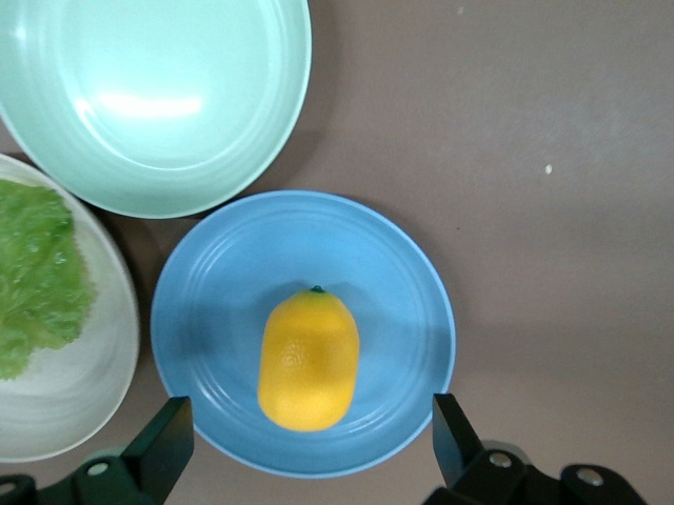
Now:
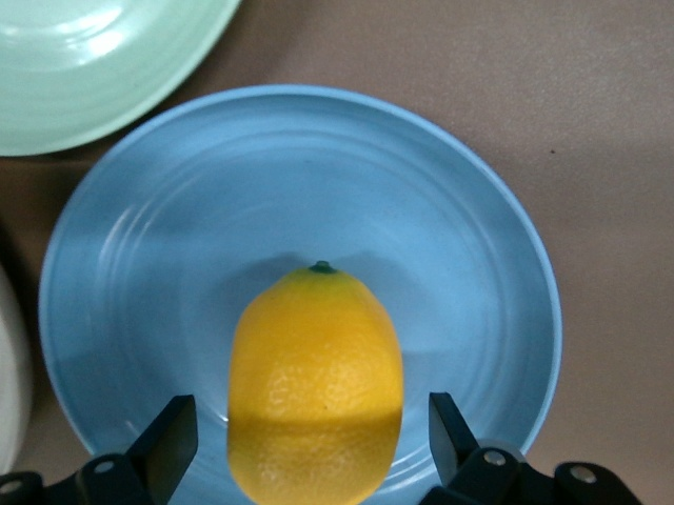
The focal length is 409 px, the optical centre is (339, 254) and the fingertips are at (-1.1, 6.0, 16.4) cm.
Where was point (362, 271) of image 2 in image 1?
[341, 293]
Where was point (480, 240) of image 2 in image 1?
[413, 279]
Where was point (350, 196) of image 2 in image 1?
[337, 248]
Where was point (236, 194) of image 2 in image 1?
[270, 243]
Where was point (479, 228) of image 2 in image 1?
[412, 272]
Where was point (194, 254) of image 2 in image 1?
[242, 277]
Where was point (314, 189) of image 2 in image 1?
[316, 243]
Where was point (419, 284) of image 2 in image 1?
[376, 302]
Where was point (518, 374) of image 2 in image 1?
[434, 361]
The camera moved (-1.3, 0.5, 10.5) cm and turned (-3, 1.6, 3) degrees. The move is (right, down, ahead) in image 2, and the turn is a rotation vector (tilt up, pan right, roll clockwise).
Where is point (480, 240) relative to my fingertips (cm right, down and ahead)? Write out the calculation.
Same point in image 1: (413, 279)
Lens distortion: small
With the camera's turn undone = (413, 279) rotated by (3, -1.6, -3) degrees = (402, 254)
Parallax in x = 402 − 480 = -78 px
Pixels from centre = 402 − 339 = 63 px
Depth = (focal length × move right − pixels from centre × move ahead) / parallax = (409 × (-1.3) − 63 × 10.5) / (-78) = (-531.7 − 661.5) / (-78) = -1193.2 / (-78) = 15.3 cm
Right of the camera = (x − centre x) × depth / focal length = (480 − 339) × 15.3 / 409 = 5.3 cm
Down from the camera = (y − centre y) × depth / focal length = (240 − 254) × 15.3 / 409 = -0.5 cm
From the fingertips = (right, down, depth) − fingertips = (5.3, -0.5, 15.3) − (-1.1, 6.0, 16.4) = (6.4, -6.5, -1.1) cm
Between the fingers? no
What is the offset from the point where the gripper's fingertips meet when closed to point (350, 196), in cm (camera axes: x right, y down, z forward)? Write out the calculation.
Same point in image 1: (337, 248)
Lens distortion: small
With the camera's turn undone = (337, 248) rotated by (3, -1.6, -3) degrees = (325, 227)
Parallax in y = 227 − 196 = 31 px
Pixels from centre = 227 − 254 = -27 px
Depth = (focal length × move down − pixels from centre × move ahead) / parallax = (409 × 0.5 − (-27) × 10.5) / 31 = (204.5 − (-283.5)) / 31 = 488 / 31 = 15.7 cm
Right of the camera = (x − centre x) × depth / focal length = (350 − 339) × 15.7 / 409 = 0.4 cm
Down from the camera = (y − centre y) × depth / focal length = (196 − 254) × 15.7 / 409 = -2.2 cm
From the fingertips = (right, down, depth) − fingertips = (0.4, -2.2, 15.7) − (-1.1, 6.0, 16.4) = (1.5, -8.2, -0.7) cm
Between the fingers? no
